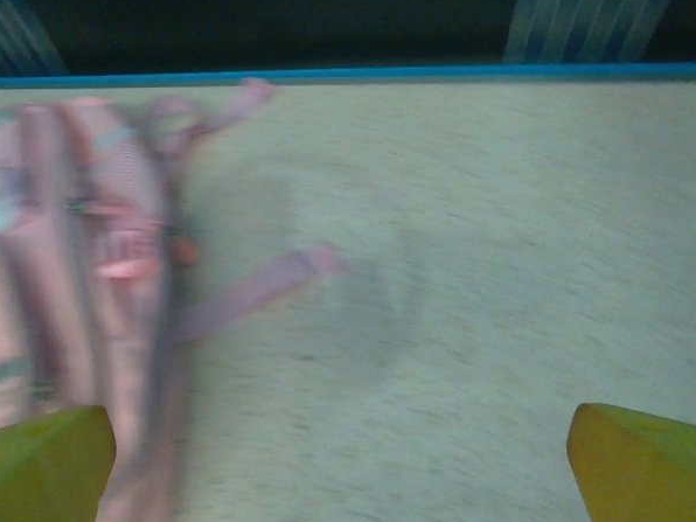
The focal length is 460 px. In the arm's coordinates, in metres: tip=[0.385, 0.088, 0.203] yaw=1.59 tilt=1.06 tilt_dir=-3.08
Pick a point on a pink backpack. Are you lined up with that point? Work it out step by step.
Pink backpack: pixel (70, 243)
Going straight down, the gripper lands at: (366, 520)
Gap right in the picture ≈ -0.173 m
Gap up in the picture ≈ 0.144 m
Picture right, in the arm's axes = (cos(yaw), sin(yaw)) = (cos(1.59), sin(1.59)) = (-0.019, 1.000)
Picture up, in the arm's axes = (-sin(yaw), cos(yaw)) = (-1.000, -0.019)
Move = gap right · picture right + gap up · picture up = -0.173 · (-0.019, 1.000) + 0.144 · (-1.000, -0.019) = (-0.141, -0.176) m
New position = tip + move = (0.385, 0.088) + (-0.141, -0.176) = (0.244, -0.088) m
Distance to move = √((-0.141)² + (-0.176)²) = 0.226 m
Lined up (within 0.02 m)? 0.226 ≥ 0.02, so no
